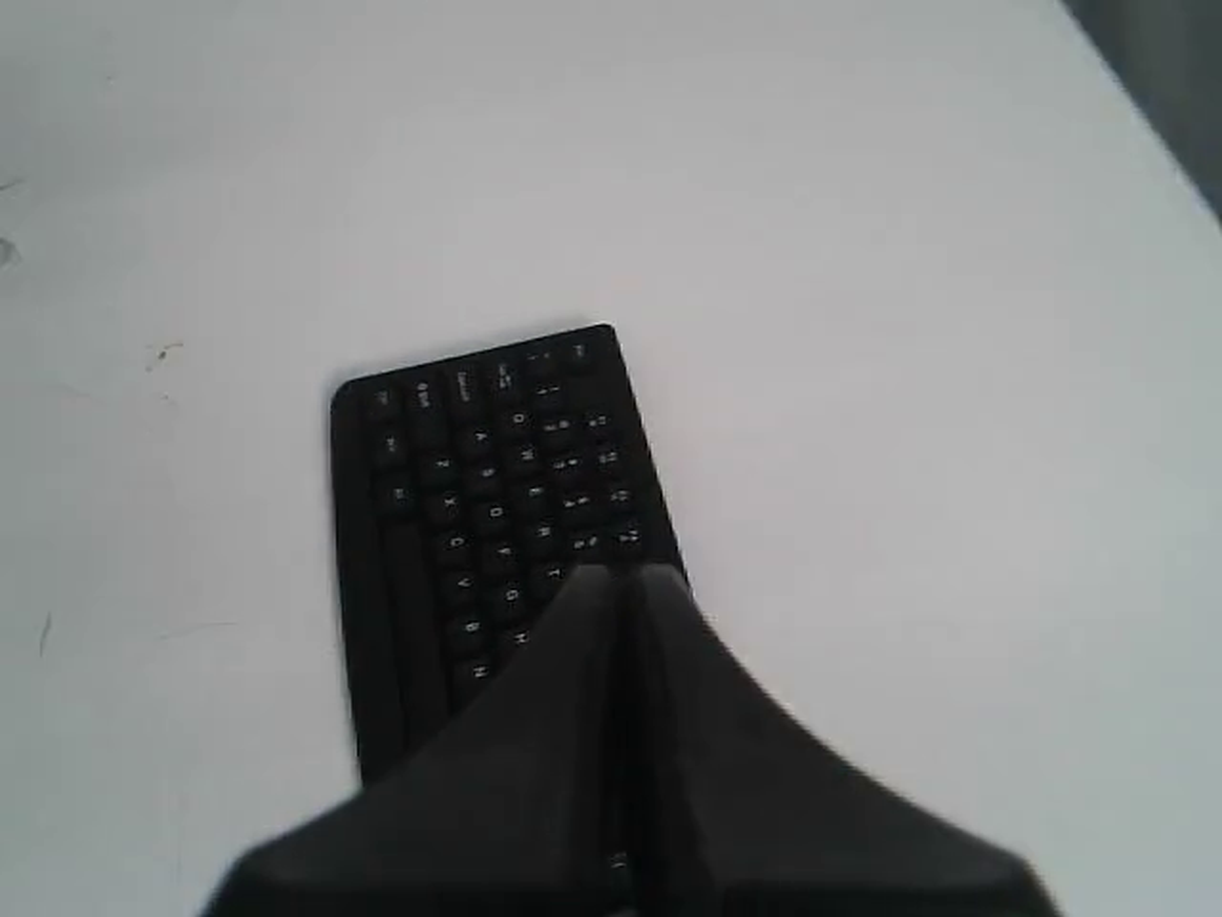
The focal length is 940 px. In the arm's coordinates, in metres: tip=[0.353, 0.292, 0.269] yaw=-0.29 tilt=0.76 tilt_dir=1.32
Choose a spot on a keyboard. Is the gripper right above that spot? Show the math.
Keyboard: at (493, 469)
Spot straight below the gripper: (619, 778)
Gap right in the image: about -0.057 m
Gap up in the image: about 0.128 m
Image right, in the arm's axes = (cos(yaw), sin(yaw)) = (cos(-0.29), sin(-0.29)) = (0.958, -0.286)
Image up, in the arm's axes = (-sin(yaw), cos(yaw)) = (0.286, 0.958)
Move = gap right * image right + gap up * image up = -0.057 * (0.958, -0.286) + 0.128 * (0.286, 0.958) = (-0.018, 0.139) m
Goal = tip + move = (0.353, 0.292) + (-0.018, 0.139) = (0.335, 0.431) m
Distance to move = sqrt((-0.018)^2 + 0.139^2) = 0.140 m
Lined up (within 0.02 m)? 0.140 >= 0.02, so no
